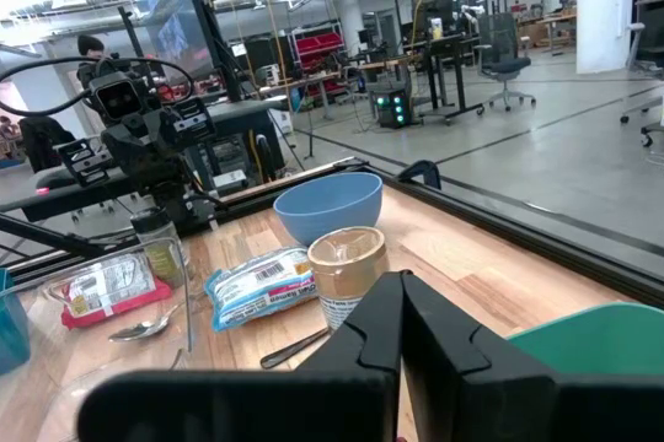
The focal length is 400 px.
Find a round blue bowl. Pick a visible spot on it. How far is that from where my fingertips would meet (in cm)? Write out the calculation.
Where the fingertips would meet: pixel (403, 291), depth ≈ 10.9 cm
Round blue bowl: pixel (327, 197), depth ≈ 60.6 cm
Ahead = object depth - fingertip depth = 60.6 - 10.9 = 49.7 cm
Right of the fingertips ≈ -6.6 cm
Down from the fingertips ≈ -5.8 cm
Straight-line distance = √(ahead² + right² + down²) = √(49.7² + (-6.6)² + (-5.8)²) = 50.5 cm
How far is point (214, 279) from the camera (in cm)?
44.9
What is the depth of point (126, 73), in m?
0.51
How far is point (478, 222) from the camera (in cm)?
51.5
